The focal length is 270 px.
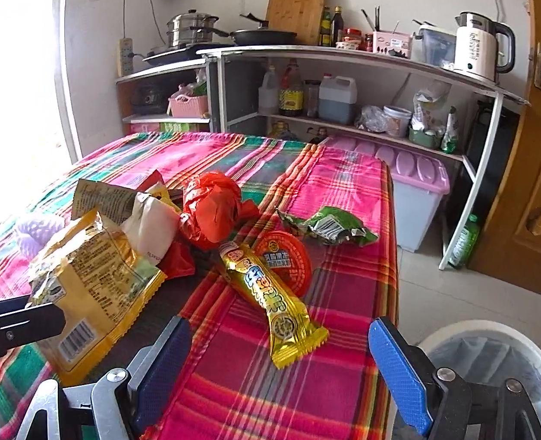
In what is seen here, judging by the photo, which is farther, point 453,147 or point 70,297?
point 453,147

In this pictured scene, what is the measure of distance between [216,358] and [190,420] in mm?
42

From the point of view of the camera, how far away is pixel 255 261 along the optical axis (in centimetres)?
16.7

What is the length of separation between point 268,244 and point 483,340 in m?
0.244

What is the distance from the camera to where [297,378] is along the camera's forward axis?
131 millimetres

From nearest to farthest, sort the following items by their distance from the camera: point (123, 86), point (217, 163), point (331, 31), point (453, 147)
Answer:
point (217, 163)
point (453, 147)
point (331, 31)
point (123, 86)

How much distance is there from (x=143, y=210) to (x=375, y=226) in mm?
213

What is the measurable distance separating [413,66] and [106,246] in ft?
2.873

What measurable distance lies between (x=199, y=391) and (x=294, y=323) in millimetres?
67

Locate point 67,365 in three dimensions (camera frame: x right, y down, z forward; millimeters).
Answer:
(-131, 86, 112)

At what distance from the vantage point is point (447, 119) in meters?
0.884

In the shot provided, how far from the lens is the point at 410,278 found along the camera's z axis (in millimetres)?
872

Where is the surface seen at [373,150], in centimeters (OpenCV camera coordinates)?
(42.9, -29.9, 103.6)

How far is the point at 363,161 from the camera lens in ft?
1.316

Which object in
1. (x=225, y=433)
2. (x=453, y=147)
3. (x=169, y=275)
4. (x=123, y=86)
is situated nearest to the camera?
(x=225, y=433)

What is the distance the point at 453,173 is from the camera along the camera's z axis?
3.368 feet

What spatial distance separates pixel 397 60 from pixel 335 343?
0.805 m

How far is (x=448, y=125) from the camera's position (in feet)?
2.815

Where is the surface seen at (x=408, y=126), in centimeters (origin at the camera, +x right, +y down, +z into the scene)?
(58.9, -42.1, 99.3)

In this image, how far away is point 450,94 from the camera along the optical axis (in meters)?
0.886

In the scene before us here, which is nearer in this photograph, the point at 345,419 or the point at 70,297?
the point at 345,419

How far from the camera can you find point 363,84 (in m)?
1.093

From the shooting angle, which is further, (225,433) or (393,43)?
(393,43)
